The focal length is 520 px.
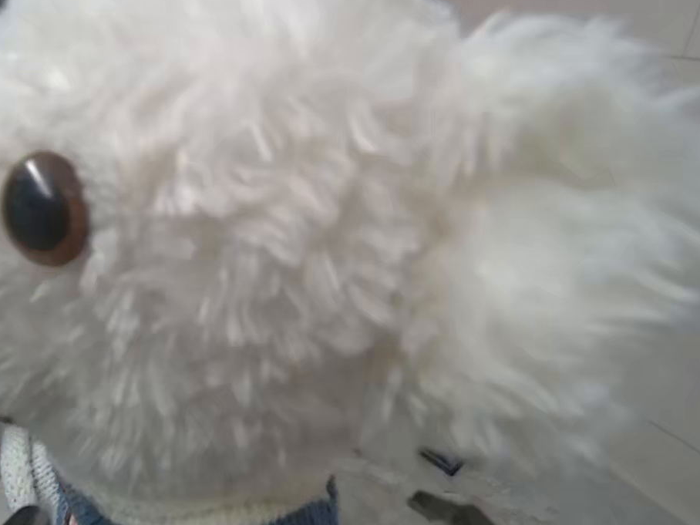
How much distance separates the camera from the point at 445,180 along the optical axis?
0.08 metres

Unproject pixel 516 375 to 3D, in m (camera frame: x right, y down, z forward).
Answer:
(0.020, 0.014, 0.075)

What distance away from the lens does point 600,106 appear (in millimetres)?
74

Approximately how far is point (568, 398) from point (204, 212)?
52mm

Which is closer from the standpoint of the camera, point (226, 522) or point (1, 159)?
point (1, 159)

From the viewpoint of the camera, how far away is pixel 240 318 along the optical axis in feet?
0.25

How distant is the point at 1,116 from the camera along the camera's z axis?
6.8cm

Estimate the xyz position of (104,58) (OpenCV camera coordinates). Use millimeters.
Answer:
(-36, -28, 68)

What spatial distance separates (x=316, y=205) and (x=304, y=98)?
0.045ft

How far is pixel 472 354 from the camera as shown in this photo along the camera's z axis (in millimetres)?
76

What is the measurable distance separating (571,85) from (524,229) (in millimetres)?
18

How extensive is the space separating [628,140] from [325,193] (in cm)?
3.9

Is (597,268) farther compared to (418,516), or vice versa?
(418,516)

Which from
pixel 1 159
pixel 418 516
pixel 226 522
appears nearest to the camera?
pixel 1 159

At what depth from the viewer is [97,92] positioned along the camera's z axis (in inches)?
2.65

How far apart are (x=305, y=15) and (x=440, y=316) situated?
4.4 cm

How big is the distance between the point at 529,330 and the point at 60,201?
0.216ft

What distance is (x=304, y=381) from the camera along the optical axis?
0.08 m

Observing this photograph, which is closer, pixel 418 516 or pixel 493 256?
pixel 493 256

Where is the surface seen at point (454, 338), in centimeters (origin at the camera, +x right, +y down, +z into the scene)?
(1.3, 1.0, 7.7)

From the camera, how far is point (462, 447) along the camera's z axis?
0.267 feet

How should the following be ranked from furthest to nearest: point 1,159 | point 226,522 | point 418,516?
1. point 418,516
2. point 226,522
3. point 1,159

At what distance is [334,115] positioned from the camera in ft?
0.23
